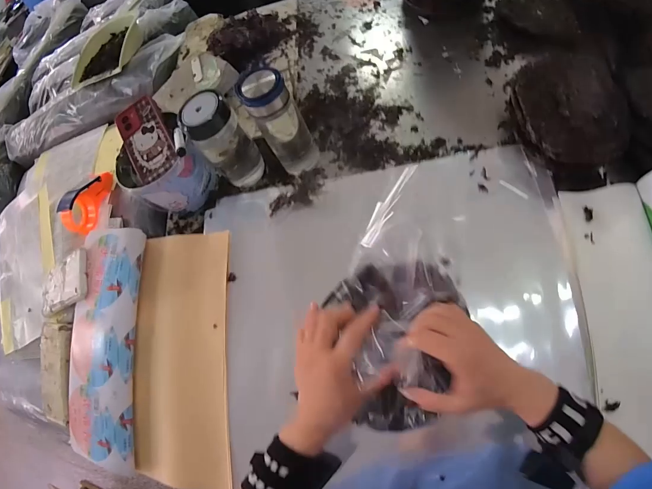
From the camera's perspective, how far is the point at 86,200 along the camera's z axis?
0.622m

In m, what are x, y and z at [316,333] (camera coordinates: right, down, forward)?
(-0.010, 0.089, 0.360)

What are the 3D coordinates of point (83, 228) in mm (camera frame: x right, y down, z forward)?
(-486, -26, 613)

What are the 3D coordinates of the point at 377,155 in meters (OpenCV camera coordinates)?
(0.082, -0.143, 0.571)

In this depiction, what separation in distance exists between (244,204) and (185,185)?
106mm

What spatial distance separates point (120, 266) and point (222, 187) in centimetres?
22.5

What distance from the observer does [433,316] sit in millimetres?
337

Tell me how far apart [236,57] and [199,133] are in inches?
12.77

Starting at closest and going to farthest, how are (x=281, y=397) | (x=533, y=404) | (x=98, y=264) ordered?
(x=533, y=404) < (x=281, y=397) < (x=98, y=264)

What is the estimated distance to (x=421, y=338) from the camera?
32.6 centimetres

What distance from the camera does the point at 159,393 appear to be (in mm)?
497

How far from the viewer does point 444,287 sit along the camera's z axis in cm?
37.5

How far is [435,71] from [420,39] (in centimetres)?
10.1

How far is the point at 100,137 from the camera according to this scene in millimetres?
721

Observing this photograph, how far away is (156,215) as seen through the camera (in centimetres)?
63.0

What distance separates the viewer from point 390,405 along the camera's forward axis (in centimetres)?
36.5

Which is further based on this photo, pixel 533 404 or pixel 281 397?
pixel 281 397

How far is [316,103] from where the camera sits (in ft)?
2.065

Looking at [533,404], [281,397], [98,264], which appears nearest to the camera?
[533,404]

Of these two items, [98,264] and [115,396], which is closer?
[115,396]

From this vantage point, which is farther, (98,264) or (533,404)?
(98,264)

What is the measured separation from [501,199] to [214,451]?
565 millimetres

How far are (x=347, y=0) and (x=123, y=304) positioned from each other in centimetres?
80.3
